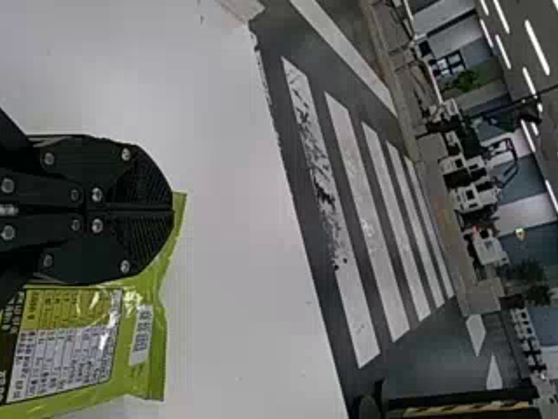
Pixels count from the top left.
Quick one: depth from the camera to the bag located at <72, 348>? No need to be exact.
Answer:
0.2 metres
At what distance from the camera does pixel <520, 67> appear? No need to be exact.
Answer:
9.5 metres
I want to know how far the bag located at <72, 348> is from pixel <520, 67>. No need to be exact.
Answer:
11.8 metres
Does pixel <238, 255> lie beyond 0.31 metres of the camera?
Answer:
yes
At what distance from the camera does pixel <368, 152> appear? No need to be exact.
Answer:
4.1 metres
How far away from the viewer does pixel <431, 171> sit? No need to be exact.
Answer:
6.9 metres
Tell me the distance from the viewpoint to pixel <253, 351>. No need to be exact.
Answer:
0.4 metres
